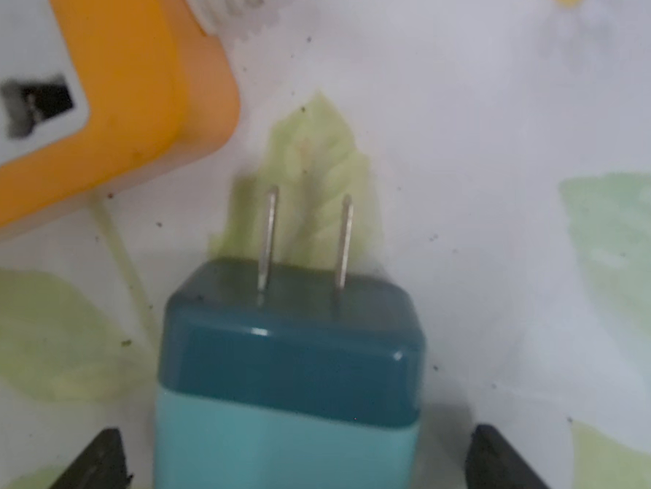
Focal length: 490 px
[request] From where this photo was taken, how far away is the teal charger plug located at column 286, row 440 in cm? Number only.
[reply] 8.2
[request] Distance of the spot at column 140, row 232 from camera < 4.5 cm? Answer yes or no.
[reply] no
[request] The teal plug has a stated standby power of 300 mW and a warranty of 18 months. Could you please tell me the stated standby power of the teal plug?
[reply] The stated standby power of the teal plug is 300 mW.
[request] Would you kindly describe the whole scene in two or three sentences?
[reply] A teal charger plug with two metal prongs lies on a white surface printed with green leaves. Part of an orange object with a pale grey face and a dark opening is at the top left. Two dark gripper tips show at the bottom edge of the photo.
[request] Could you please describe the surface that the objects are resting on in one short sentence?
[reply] They are resting on a white surface with a printed pattern of green leaves.
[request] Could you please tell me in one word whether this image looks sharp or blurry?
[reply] Blurry
